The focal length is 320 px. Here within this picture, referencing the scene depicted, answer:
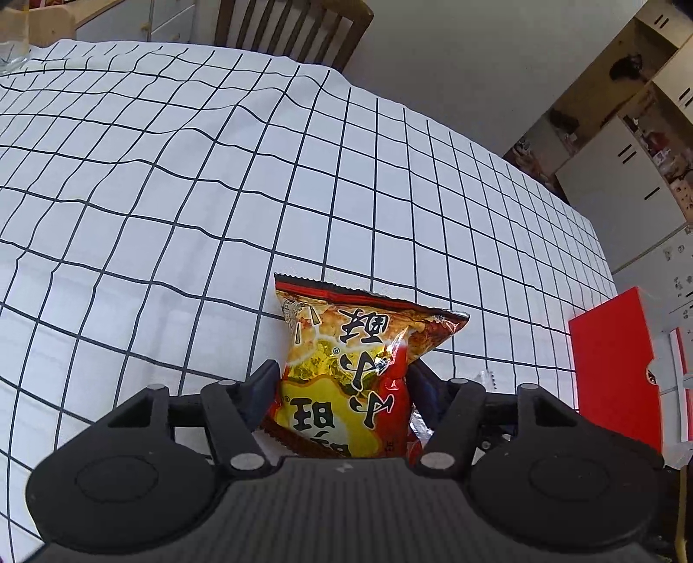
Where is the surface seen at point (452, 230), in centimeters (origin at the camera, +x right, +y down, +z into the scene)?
(10.6, -5.7, 30.1)

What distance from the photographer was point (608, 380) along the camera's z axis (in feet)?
0.818

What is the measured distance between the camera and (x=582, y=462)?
0.158 ft

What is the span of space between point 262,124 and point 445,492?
30.3cm

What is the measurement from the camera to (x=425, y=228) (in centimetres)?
28.6

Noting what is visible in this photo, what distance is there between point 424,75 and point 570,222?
725 mm

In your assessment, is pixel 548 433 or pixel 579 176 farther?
pixel 579 176

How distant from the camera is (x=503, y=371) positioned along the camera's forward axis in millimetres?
251

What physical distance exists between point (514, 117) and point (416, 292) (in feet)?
3.694

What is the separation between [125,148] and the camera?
20.2cm

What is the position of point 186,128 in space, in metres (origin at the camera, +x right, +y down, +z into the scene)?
(-0.133, -0.135, 0.227)

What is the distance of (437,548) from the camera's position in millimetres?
36

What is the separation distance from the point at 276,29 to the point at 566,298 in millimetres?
968

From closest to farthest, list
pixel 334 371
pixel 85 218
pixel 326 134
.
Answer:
pixel 334 371 < pixel 85 218 < pixel 326 134

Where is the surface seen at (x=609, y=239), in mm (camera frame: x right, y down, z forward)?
(1710, -320, 1545)

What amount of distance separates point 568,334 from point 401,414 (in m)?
0.317

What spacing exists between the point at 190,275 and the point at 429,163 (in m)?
0.277

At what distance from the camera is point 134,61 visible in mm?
242

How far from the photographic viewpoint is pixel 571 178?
1877 millimetres

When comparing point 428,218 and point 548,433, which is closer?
point 548,433

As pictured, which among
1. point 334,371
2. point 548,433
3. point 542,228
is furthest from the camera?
point 542,228

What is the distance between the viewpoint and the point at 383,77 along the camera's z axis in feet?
2.897

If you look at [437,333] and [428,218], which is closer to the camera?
[437,333]
